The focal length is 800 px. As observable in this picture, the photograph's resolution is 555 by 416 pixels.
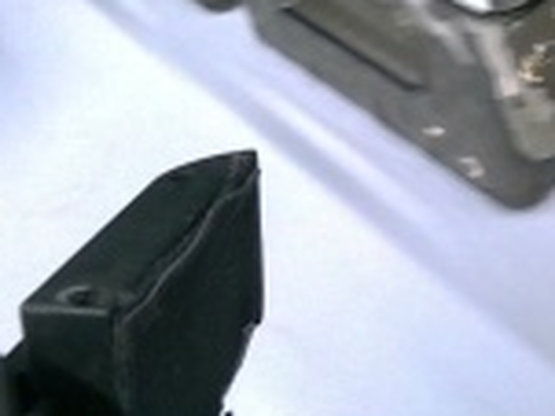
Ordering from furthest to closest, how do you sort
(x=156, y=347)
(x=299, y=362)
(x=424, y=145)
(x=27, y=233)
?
(x=27, y=233) > (x=424, y=145) > (x=299, y=362) > (x=156, y=347)

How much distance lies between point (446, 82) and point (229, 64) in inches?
4.98

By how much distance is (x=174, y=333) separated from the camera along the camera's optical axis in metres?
0.075

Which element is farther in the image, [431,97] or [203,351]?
[431,97]

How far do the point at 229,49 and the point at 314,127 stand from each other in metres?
0.064

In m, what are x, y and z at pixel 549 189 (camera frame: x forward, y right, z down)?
(0.241, 0.085, -0.005)

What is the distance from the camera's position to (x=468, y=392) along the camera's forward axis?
0.690ft

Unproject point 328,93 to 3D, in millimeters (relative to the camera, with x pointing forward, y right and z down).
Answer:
(300, 20, -43)

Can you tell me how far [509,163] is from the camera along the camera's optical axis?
0.227 metres

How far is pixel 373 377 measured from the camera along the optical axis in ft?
0.731

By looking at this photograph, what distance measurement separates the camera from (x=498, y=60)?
195 mm

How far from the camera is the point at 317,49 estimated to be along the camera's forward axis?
0.286 m

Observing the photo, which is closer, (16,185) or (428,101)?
(428,101)

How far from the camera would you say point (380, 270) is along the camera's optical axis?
24.3 cm

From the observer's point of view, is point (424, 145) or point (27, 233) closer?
point (424, 145)

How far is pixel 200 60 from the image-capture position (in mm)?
334

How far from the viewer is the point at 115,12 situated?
0.373 metres

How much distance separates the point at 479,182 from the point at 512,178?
1.5 cm

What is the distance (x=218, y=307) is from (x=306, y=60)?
0.227m

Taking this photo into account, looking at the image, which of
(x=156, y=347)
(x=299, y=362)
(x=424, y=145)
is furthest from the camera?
(x=424, y=145)

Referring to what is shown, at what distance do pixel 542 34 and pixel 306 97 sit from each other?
4.79 inches

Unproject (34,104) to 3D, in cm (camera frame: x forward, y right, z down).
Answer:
(34.4, -9.4, -4.2)

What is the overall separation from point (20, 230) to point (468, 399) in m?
0.168
